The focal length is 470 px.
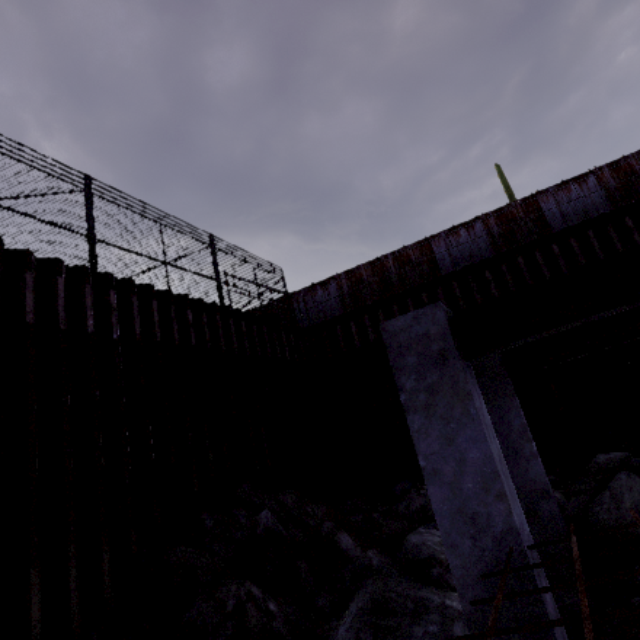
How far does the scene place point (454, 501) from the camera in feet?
12.5

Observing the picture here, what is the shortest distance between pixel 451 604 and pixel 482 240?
1175cm

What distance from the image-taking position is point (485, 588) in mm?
3630

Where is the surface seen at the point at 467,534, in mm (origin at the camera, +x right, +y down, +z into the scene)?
(1181, 1657, 3733)

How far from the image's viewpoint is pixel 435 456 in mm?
3922

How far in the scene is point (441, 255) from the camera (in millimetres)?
16470

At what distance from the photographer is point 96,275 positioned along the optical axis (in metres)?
8.90

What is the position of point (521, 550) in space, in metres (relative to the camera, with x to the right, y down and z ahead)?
(1.53, 1.71, 3.55)

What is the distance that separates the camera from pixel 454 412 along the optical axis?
12.8 ft

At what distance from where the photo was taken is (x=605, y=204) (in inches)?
557

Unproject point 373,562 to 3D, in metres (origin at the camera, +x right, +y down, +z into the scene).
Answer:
(0.98, 4.10, 8.41)

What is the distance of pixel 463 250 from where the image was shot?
1611cm

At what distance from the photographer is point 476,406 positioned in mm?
3831
